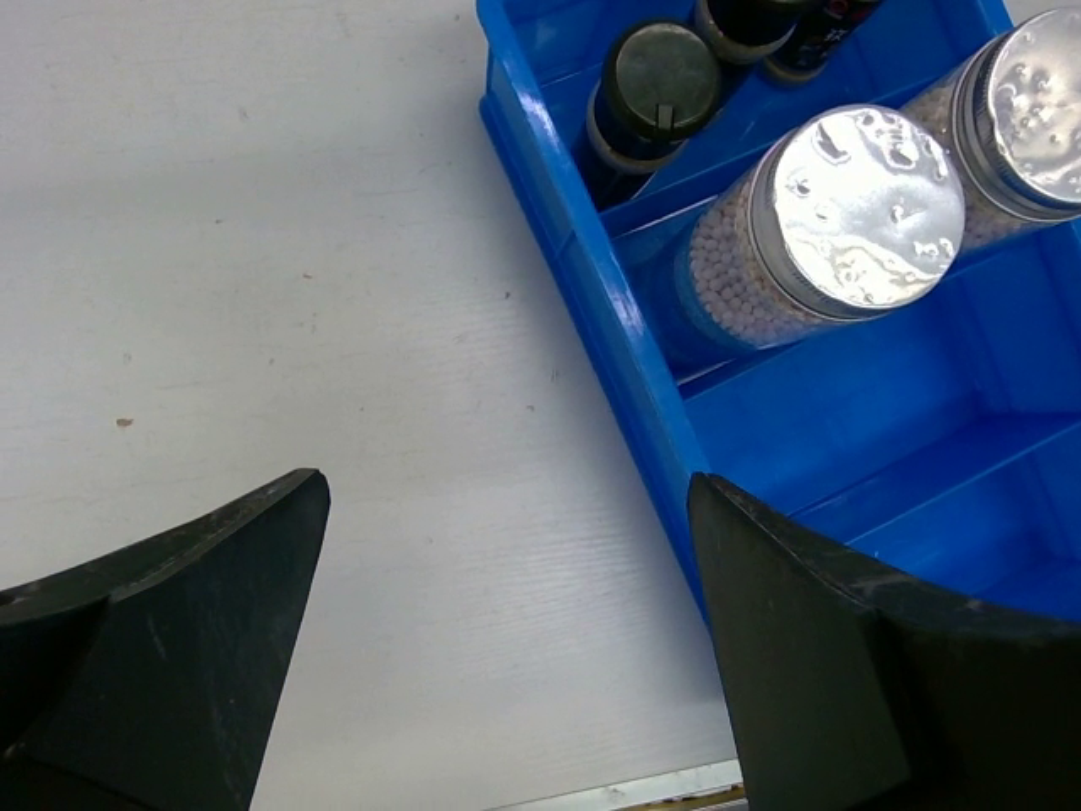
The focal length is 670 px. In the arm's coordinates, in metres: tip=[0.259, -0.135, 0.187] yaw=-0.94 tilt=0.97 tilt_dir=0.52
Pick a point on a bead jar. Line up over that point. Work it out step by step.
Bead jar: pixel (841, 227)
Where the gripper would land: (465, 472)
Offset right in the image ≈ 0.091 m
Offset up in the image ≈ 0.069 m
Image right, in the arm's axes = (cos(yaw), sin(yaw)) = (cos(-0.94), sin(-0.94)) = (0.590, -0.808)
Image up, in the arm's axes = (-sin(yaw), cos(yaw)) = (0.808, 0.590)
Move = offset right × image right + offset up × image up = 0.091 × (0.590, -0.808) + 0.069 × (0.808, 0.590) = (0.109, -0.033) m
New position = tip + move = (0.259, -0.135) + (0.109, -0.033) = (0.368, -0.168) m
Length of the move = √(0.109² + (-0.033)²) = 0.114 m
Lined up already (within 0.02 m)? 0.114 ≥ 0.02, so no
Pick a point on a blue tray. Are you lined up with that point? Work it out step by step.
Blue tray: pixel (914, 435)
Where the gripper would land: (465, 472)
Offset right in the image ≈ 0.229 m
Offset up in the image ≈ 0.019 m
Image right, in the arm's axes = (cos(yaw), sin(yaw)) = (cos(-0.94), sin(-0.94)) = (0.590, -0.808)
Image up, in the arm's axes = (-sin(yaw), cos(yaw)) = (0.808, 0.590)
Move = offset right × image right + offset up × image up = 0.229 × (0.590, -0.808) + 0.019 × (0.808, 0.590) = (0.150, -0.174) m
New position = tip + move = (0.259, -0.135) + (0.150, -0.174) = (0.409, -0.309) m
Length of the move = √(0.150² + (-0.174)²) = 0.230 m
Lined up (within 0.02 m)? 0.230 ≥ 0.02, so no
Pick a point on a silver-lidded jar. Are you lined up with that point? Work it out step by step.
Silver-lidded jar: pixel (1004, 110)
Where the gripper would land: (465, 472)
Offset right in the image ≈ 0.140 m
Offset up in the image ≈ 0.103 m
Image right, in the arm's axes = (cos(yaw), sin(yaw)) = (cos(-0.94), sin(-0.94)) = (0.590, -0.808)
Image up, in the arm's axes = (-sin(yaw), cos(yaw)) = (0.808, 0.590)
Move = offset right × image right + offset up × image up = 0.140 × (0.590, -0.808) + 0.103 × (0.808, 0.590) = (0.166, -0.052) m
New position = tip + move = (0.259, -0.135) + (0.166, -0.052) = (0.425, -0.187) m
Length of the move = √(0.166² + (-0.052)²) = 0.174 m
Lined up (within 0.02 m)? 0.174 ≥ 0.02, so no
